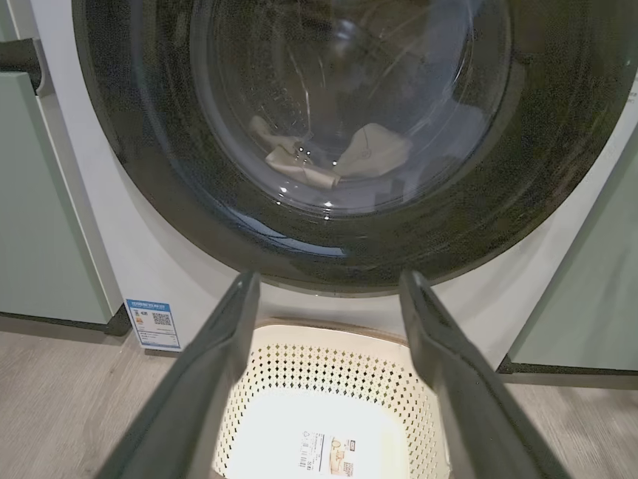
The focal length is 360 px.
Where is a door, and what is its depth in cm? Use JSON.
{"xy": [329, 280], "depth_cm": 43.3}
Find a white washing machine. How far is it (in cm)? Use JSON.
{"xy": [169, 265], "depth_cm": 48.4}
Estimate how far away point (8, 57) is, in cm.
35.3
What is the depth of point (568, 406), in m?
0.601
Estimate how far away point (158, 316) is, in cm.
54.9
